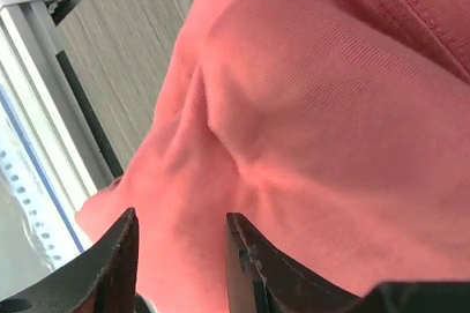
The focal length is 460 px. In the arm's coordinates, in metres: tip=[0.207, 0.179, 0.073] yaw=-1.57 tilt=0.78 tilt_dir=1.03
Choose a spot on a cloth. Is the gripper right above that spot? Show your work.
Cloth: at (362, 97)
Spot straight below the gripper: (223, 197)
Error right in the picture ~ 0.041 m
Error up in the picture ~ 0.047 m
Picture right, in the arm's axes = (cos(yaw), sin(yaw)) = (cos(-1.57), sin(-1.57)) = (0.001, -1.000)
Picture up, in the arm's axes = (-sin(yaw), cos(yaw)) = (1.000, 0.001)
Move = error right * picture right + error up * picture up = 0.041 * (0.001, -1.000) + 0.047 * (1.000, 0.001) = (0.047, -0.041) m
Target = tip + move = (0.207, 0.179) + (0.047, -0.041) = (0.254, 0.138) m
Distance to move = sqrt(0.047**2 + (-0.041)**2) = 0.062 m
Lined up (within 0.02 m)? 0.062 >= 0.02, so no
